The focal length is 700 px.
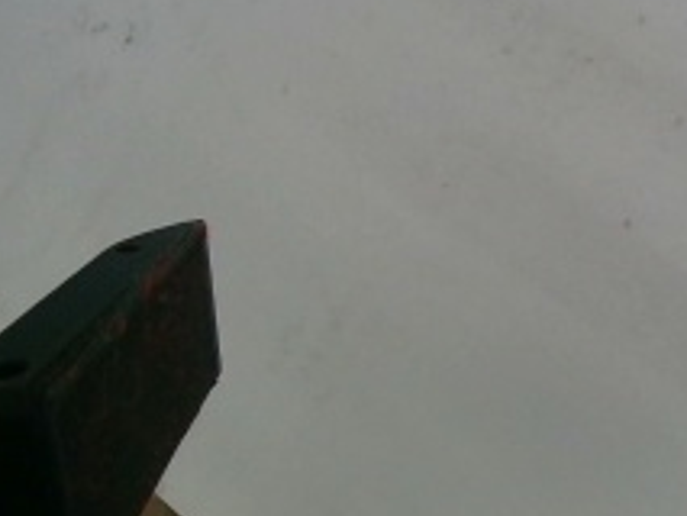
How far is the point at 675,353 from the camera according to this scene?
9.29 inches

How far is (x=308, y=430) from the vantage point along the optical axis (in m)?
0.278

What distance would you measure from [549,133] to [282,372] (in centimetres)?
13.8

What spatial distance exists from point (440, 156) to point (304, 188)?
0.056 m

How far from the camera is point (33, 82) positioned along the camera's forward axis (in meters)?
0.325

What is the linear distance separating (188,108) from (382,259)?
0.105m

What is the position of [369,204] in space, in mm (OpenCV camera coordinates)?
(11, -21, 274)

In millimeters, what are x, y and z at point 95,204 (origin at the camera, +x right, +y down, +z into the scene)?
(-102, -23, 312)

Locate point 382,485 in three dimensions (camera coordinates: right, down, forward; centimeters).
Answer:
(1.5, 8.4, 26.8)

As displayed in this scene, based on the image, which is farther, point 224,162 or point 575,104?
point 224,162

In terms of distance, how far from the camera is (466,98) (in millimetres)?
264

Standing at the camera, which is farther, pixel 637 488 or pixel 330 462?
pixel 330 462

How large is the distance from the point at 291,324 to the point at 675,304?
0.145m

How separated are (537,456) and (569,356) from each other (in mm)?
38

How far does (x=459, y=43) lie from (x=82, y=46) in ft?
0.545

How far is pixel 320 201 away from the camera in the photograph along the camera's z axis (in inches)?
11.05

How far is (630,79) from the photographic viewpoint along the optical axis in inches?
9.62

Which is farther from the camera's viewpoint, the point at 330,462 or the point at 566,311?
the point at 330,462

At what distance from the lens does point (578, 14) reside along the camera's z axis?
251mm

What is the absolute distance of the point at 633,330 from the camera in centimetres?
24.1

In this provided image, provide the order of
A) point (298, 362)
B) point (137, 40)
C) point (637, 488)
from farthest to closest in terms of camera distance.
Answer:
point (137, 40)
point (298, 362)
point (637, 488)

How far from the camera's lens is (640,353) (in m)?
0.240

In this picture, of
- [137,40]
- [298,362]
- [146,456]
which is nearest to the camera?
[146,456]
